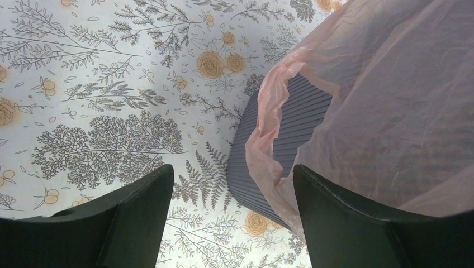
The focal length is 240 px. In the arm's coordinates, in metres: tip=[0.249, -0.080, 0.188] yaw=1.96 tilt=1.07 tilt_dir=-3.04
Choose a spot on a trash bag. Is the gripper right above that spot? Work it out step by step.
Trash bag: pixel (420, 166)
Where the gripper would land: (172, 166)
Offset right in the picture ~ 0.063 m
Offset up in the picture ~ 0.001 m
Picture right, in the arm's axes = (cos(yaw), sin(yaw)) = (cos(1.96), sin(1.96)) = (-0.379, 0.925)
Picture up, in the arm's axes = (-sin(yaw), cos(yaw)) = (-0.925, -0.379)
Move = offset right * picture right + offset up * picture up = 0.063 * (-0.379, 0.925) + 0.001 * (-0.925, -0.379) = (-0.025, 0.058) m
Goal = tip + move = (0.249, -0.080) + (-0.025, 0.058) = (0.224, -0.022) m
Distance to move = sqrt((-0.025)**2 + 0.058**2) = 0.063 m
Lined up (within 0.02 m)? 0.063 >= 0.02, so no
